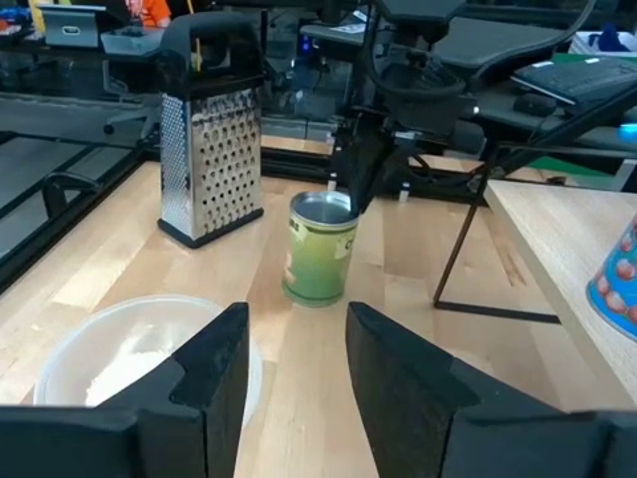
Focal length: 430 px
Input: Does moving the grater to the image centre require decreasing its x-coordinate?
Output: No.
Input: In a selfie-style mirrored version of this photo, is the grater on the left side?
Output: No.
